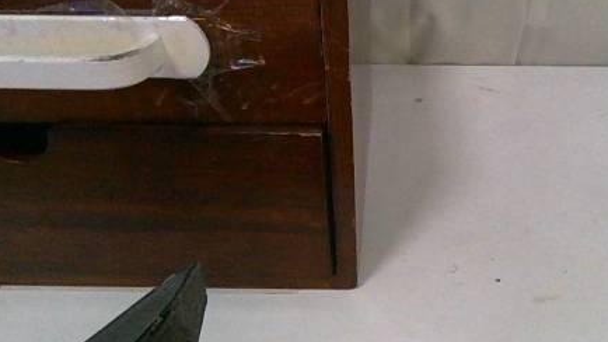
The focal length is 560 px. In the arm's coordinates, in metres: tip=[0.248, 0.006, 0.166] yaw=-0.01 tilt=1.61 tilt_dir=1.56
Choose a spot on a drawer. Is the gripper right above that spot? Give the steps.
Drawer: at (278, 17)
Where the gripper would land: below the picture
Offset right in the picture ≈ -0.054 m
Offset up in the picture ≈ 0.174 m
Picture right, in the arm's axes = (cos(yaw), sin(yaw)) = (cos(-0.01), sin(-0.01)) = (1.000, -0.010)
Picture up, in the arm's axes = (-sin(yaw), cos(yaw)) = (0.010, 1.000)
Move = offset right × picture right + offset up × picture up = -0.054 × (1.000, -0.010) + 0.174 × (0.010, 1.000) = (-0.052, 0.175) m
New position = tip + move = (0.248, 0.006) + (-0.052, 0.175) = (0.196, 0.181) m
Length of the move = √((-0.052)² + 0.175²) = 0.183 m
Lined up (within 0.02 m)? 0.183 ≥ 0.02, so no
